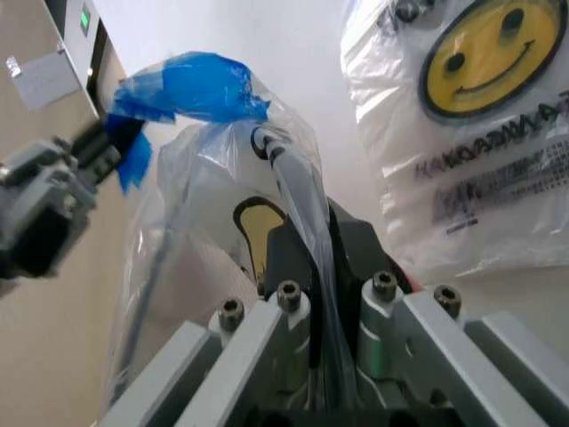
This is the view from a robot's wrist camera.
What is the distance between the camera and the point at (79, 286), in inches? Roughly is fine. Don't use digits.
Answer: Sixty-five inches.
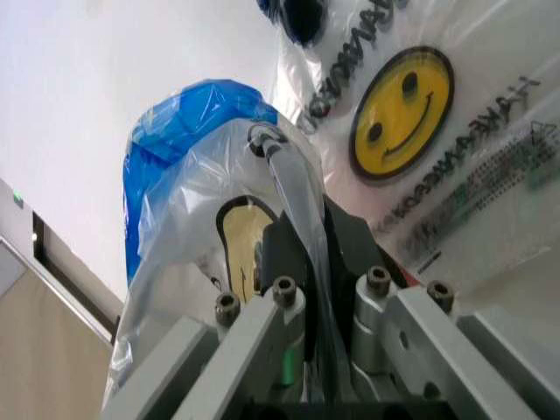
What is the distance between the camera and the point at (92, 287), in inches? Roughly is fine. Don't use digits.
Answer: One hundred thirty-nine inches.
